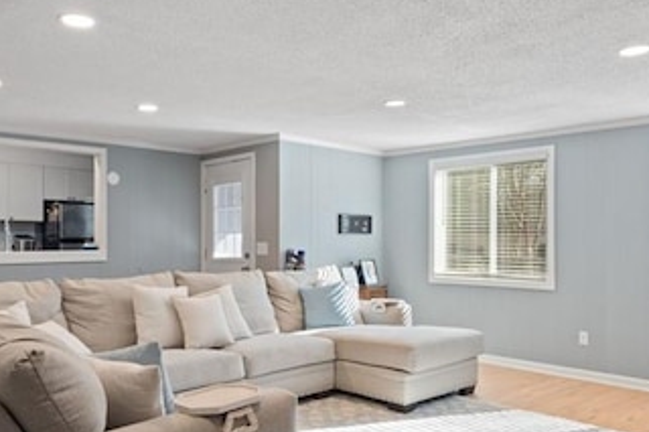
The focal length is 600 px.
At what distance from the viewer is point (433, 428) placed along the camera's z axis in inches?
149

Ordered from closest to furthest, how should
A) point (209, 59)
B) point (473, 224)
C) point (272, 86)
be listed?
1. point (209, 59)
2. point (272, 86)
3. point (473, 224)

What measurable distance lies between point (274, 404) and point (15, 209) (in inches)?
237

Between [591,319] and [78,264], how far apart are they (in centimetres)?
479

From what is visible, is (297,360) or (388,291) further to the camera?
(388,291)

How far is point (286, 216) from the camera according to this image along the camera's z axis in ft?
19.6

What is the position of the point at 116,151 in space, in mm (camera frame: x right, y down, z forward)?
(-2158, -665, 6037)

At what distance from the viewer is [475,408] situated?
430 cm

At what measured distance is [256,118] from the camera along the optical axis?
5.16 metres

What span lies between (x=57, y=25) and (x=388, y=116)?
294cm

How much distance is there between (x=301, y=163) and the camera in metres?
6.16

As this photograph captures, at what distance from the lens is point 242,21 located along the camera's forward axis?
2882mm

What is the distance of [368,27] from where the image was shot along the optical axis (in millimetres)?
2996

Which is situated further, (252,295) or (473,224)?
(473,224)

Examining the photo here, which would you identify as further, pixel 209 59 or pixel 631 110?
pixel 631 110

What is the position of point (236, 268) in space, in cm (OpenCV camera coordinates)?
(-97, 58, 639)

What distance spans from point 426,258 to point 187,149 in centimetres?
291

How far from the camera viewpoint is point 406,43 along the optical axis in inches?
128

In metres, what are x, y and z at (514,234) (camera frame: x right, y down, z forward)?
(1.84, 0.19, 6.08)

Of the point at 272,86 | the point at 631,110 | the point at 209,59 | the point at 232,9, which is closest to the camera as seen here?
the point at 232,9

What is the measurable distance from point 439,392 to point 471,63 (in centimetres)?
232

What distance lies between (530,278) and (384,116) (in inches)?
86.4

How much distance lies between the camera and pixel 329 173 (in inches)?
255
